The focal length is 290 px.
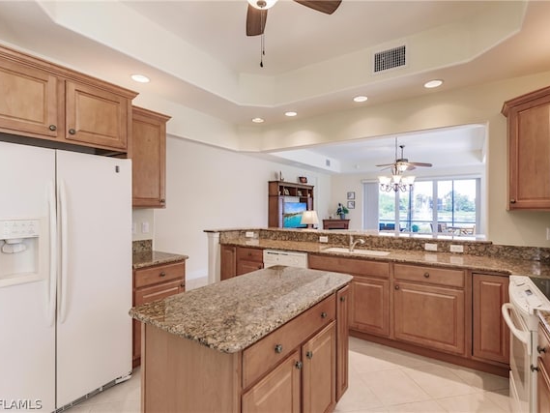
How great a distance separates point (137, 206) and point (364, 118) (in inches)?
112

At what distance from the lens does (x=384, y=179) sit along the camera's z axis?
6.18 meters

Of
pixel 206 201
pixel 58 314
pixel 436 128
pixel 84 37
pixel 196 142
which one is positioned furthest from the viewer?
pixel 206 201

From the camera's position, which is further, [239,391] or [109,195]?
[109,195]

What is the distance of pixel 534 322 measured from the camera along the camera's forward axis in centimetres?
139

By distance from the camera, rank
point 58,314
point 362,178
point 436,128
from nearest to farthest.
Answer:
point 58,314
point 436,128
point 362,178

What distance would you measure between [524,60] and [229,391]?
10.7 feet

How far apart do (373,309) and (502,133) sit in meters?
2.13

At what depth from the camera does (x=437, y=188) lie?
8.29 meters

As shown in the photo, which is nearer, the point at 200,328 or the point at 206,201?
the point at 200,328

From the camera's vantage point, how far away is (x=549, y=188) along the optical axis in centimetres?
217

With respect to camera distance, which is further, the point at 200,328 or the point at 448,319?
the point at 448,319

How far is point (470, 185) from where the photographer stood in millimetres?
7860

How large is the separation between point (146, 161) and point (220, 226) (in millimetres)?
2986

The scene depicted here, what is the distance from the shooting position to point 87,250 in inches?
80.2

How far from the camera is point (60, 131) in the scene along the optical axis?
1974mm

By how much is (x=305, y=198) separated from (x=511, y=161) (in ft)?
19.5

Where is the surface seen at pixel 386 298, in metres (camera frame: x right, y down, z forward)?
(1.06, 0.88, 2.73)

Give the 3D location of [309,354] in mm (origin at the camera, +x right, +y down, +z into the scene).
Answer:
(179, 752, 1466)

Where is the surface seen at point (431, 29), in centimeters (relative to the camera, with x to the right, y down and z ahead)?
(145, -163, 264)

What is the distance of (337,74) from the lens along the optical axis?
3.19 m

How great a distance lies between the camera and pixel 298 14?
2.52m

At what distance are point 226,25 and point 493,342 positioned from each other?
11.7ft
